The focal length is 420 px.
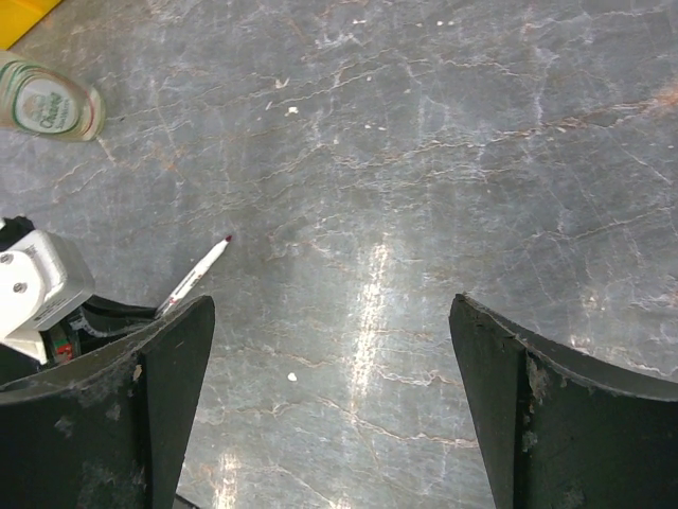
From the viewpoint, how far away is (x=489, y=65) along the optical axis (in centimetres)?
24.9

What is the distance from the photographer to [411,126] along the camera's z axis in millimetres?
272

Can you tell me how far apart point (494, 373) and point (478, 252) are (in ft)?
0.503

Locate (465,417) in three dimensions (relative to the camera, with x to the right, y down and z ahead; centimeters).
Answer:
(8.1, 10.2, 26.1)

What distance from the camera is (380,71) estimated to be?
0.280 metres

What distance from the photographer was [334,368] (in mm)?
303

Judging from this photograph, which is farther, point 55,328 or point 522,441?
point 55,328

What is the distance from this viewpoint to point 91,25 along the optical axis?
1.376ft

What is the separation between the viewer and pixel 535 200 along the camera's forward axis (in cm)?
24.0

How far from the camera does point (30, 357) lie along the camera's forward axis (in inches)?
9.97

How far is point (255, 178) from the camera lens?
0.330 m

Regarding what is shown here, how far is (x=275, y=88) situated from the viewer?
0.319 metres

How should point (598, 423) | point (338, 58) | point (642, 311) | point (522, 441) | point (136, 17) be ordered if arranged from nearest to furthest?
point (598, 423) → point (522, 441) → point (642, 311) → point (338, 58) → point (136, 17)

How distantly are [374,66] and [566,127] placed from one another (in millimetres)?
129

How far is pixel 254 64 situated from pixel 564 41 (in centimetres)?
21.9

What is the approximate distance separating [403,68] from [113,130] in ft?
0.976

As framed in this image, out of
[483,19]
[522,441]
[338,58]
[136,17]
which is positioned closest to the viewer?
[522,441]

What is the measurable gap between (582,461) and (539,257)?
186 mm

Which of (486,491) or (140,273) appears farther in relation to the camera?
(140,273)

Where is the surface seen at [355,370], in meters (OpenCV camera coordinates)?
(0.013, 0.082, 0.295)

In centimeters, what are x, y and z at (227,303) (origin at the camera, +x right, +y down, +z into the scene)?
(-9.2, 4.1, 34.7)

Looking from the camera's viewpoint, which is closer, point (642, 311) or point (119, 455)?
point (119, 455)
